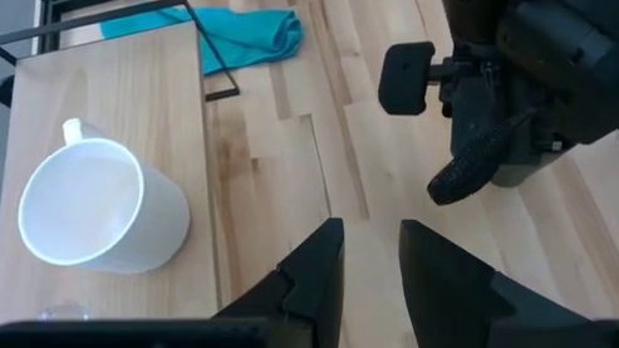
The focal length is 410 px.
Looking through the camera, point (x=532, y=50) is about 17.9 cm away.
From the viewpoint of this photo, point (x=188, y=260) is 34.6 cm away.
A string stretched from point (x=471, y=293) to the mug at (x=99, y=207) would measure 31.6 cm.
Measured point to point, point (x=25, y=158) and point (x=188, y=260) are 19.9 cm apart.
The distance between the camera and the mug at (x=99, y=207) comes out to 32.0 cm.
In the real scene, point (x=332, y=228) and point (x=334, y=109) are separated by 45.0 cm, point to point.
